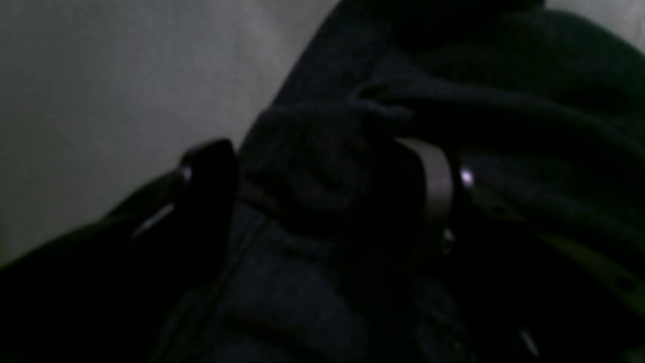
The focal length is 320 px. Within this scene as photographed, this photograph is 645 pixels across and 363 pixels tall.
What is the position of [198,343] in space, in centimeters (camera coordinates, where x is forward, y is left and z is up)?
(9.5, 3.7, -4.9)

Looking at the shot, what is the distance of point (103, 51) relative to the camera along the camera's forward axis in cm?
12.0

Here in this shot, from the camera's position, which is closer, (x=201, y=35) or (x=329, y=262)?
(x=329, y=262)

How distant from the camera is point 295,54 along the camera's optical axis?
0.124 meters

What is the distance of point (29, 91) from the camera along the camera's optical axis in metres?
0.116

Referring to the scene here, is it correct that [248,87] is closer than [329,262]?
No

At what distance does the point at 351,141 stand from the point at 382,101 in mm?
18

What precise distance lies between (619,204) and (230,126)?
5.44 inches

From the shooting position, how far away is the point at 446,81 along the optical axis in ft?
0.367

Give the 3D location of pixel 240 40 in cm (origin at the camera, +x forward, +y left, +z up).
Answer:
(12.4, 3.2, 5.5)

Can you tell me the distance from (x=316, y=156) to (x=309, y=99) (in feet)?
0.070

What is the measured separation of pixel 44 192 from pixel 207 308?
76mm

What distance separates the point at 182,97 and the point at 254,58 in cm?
3.1

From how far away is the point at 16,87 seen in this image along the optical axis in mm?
116

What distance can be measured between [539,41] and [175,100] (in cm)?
13.4

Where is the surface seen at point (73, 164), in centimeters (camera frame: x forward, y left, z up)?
(11.4, 9.1, 0.6)

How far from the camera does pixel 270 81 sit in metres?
0.123

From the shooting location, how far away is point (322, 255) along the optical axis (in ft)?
0.336

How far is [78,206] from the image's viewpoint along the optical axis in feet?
0.370

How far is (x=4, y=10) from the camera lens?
11.9 cm
